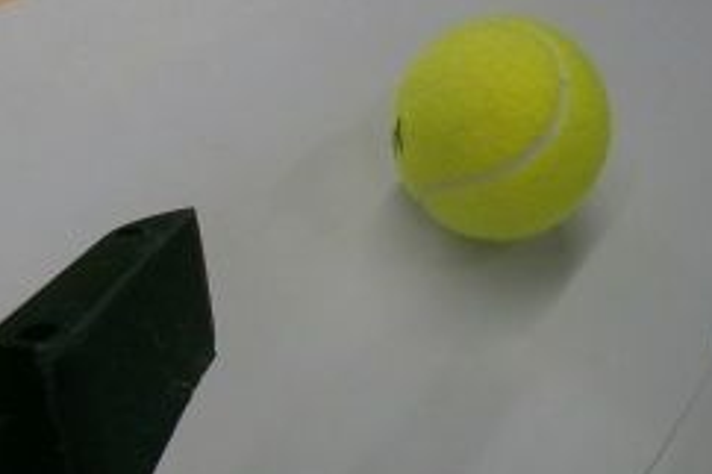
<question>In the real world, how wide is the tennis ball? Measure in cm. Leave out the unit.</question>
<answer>6.1</answer>
